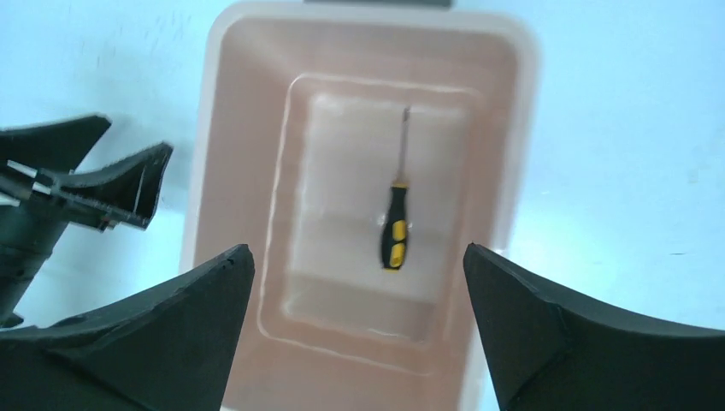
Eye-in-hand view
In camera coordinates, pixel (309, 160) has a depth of 392 mm.
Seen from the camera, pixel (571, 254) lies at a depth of 343 mm.
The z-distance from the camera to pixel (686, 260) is 323 mm.
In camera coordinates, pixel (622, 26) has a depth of 327 mm.
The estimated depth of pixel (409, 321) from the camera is 378 mm.
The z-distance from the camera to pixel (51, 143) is 350 mm.
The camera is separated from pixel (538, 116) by 345 mm.
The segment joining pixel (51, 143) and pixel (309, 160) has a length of 245 mm.
